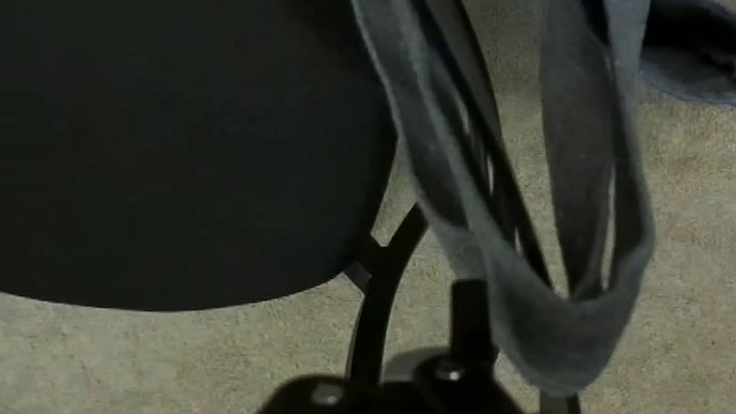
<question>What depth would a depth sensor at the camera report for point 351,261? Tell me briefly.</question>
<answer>Roughly 27.0 in from the viewpoint.</answer>
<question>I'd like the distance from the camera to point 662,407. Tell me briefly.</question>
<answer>Depth: 46.9 in.</answer>
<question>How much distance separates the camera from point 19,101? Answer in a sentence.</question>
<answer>Point 19,101 sits about 25.1 in away.</answer>
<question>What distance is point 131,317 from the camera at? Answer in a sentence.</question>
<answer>It's about 53.6 in away.</answer>
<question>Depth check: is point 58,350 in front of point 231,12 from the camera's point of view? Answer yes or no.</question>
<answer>no</answer>
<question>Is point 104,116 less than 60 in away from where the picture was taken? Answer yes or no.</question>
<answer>yes</answer>
